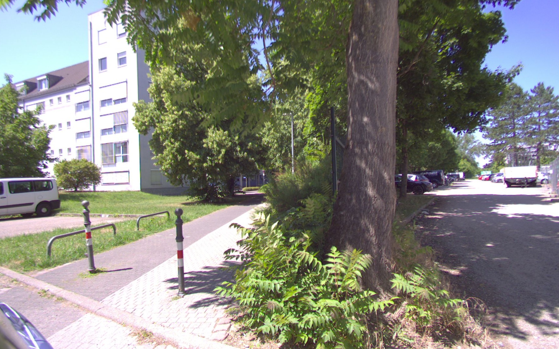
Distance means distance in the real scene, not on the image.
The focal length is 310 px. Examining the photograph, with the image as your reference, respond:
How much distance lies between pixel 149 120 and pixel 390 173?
17.8 metres

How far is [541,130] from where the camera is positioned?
5502 cm

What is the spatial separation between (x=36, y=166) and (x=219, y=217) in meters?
16.1

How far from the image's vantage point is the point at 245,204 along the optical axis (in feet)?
64.7

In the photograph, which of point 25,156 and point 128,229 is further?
point 25,156

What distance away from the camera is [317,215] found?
4880mm

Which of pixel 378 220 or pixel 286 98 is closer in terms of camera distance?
pixel 286 98

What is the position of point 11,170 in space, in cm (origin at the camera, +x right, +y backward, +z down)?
(-1678, -1893, -28)

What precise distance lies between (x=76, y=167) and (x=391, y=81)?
32.0m

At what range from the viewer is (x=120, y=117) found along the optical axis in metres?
32.4

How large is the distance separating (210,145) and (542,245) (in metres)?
13.8

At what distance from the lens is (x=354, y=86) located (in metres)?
3.02

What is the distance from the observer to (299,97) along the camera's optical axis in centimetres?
396

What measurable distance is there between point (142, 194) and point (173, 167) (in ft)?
44.2

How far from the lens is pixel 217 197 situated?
19989 mm

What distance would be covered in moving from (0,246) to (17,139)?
770 inches

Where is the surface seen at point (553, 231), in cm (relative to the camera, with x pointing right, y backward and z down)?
(657, -762, 132)

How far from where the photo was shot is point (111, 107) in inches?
1298

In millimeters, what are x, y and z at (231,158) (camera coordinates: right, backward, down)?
(-2879, -18419, -945)

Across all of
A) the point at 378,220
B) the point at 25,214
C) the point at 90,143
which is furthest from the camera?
the point at 90,143

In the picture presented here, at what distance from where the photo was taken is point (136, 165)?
3124 cm

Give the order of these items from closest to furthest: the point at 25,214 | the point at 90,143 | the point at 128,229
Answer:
1. the point at 128,229
2. the point at 25,214
3. the point at 90,143

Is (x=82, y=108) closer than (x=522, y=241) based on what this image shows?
No
